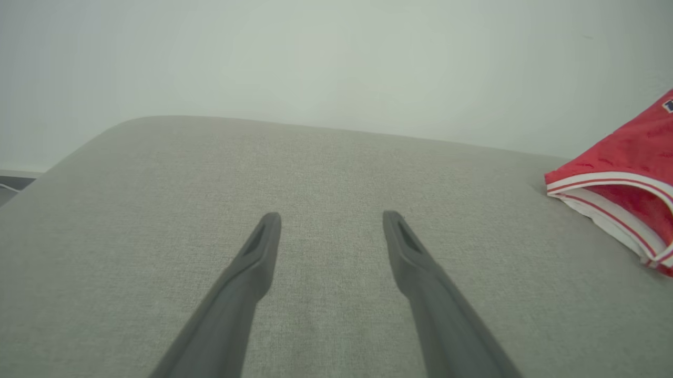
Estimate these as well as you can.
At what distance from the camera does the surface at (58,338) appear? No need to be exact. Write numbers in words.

Fifteen centimetres

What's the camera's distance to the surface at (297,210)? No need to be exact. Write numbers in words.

Twenty-seven centimetres

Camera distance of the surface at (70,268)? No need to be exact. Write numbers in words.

Nineteen centimetres

